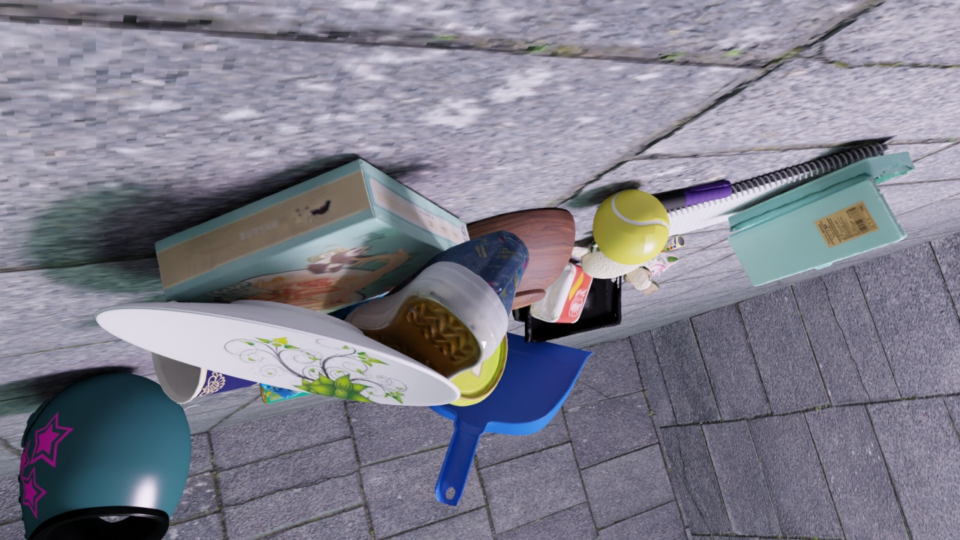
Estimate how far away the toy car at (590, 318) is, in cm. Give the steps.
Edge pixels: (514, 320), (621, 296)
Real size ≈ 15.5 cm
Apparent size = √((621 - 514)² + (320 - 296)²) = 110 px
Focal length ≈ 690 px
Distance from the camera = focal length × real size / apparent size = 690 × 15.5 / 110 = 97.2 cm
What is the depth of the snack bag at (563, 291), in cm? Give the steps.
Edge pixels: (580, 265), (534, 318)
Real size ≈ 8.8 cm
Apparent size = √((580 - 534)² + (318 - 265)²) = 70 px
Distance from the camera = focal length × real size / apparent size = 690 × 8.8 / 70 = 86.7 cm
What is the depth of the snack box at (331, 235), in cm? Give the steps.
Edge pixels: (167, 299), (421, 195)
Real size ≈ 19.2 cm
Apparent size = √((421 - 167)² + (299 - 195)²) = 274 px
Distance from the camera = focal length × real size / apparent size = 690 × 19.2 / 274 = 48.4 cm
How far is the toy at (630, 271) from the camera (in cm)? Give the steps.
Edge pixels: (572, 252), (657, 290)
Real size ≈ 10.6 cm
Apparent size = √((657 - 572)² + (290 - 252)²) = 93 px
Distance from the camera = focal length × real size / apparent size = 690 × 10.6 / 93 = 78.6 cm
